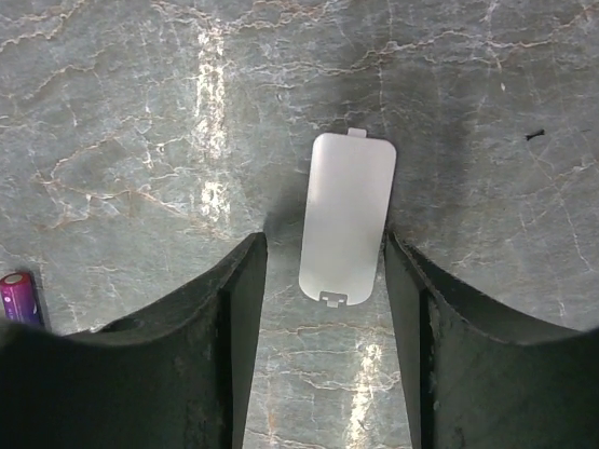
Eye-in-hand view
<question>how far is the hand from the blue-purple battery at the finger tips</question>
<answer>5 inches</answer>
